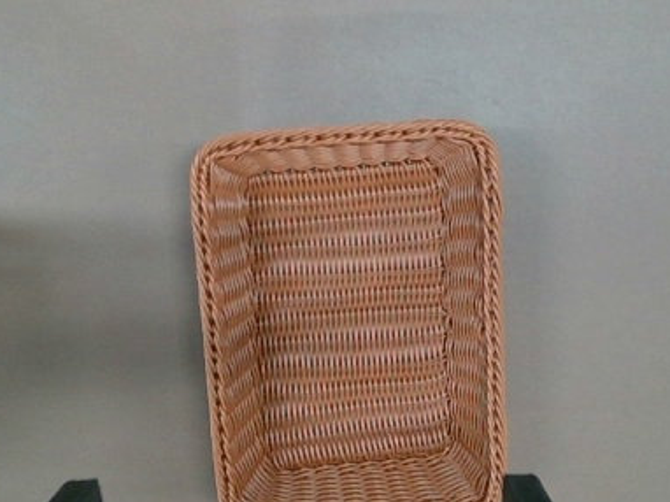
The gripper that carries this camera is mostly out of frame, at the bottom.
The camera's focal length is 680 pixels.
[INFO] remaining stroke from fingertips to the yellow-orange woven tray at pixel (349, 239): 0.439 meters
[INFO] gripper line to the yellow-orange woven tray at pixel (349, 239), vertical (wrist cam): 0.011 meters up
